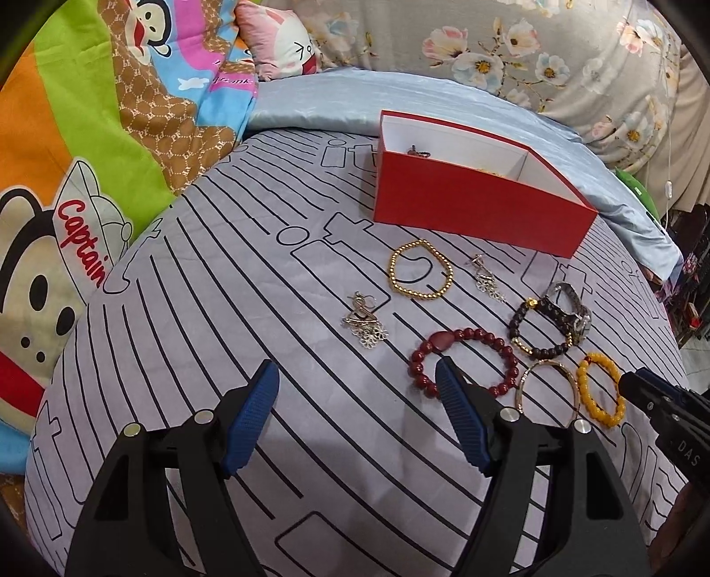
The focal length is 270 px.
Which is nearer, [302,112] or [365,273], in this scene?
[365,273]

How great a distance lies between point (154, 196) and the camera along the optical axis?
24.1 centimetres

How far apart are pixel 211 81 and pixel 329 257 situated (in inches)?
18.80

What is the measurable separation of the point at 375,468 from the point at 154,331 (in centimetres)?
15.5

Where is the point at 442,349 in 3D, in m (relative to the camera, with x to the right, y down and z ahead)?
(0.051, 0.036, 0.153)

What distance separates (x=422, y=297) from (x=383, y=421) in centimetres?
8.8

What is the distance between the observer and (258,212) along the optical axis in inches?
9.01

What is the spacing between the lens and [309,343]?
0.152 metres

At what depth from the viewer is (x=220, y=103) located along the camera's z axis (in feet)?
1.154

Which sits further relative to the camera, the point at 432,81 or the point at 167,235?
the point at 432,81

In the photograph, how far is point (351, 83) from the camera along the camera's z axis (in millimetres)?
639

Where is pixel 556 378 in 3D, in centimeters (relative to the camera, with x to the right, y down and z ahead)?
(14.0, 6.3, 14.5)

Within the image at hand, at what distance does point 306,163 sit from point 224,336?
9.37 inches

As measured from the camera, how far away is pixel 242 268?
7.21 inches

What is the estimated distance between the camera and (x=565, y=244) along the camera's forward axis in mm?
220

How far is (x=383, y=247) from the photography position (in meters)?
0.212

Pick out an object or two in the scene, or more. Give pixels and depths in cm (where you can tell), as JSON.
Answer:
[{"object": "gold bead bracelet", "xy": [417, 295]}, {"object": "red bracelet", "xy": [484, 333]}, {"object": "open red box", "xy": [479, 209], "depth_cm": 20.9}, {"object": "blue quilt", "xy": [337, 98], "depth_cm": 45.2}]

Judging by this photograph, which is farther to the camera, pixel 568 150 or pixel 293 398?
pixel 568 150
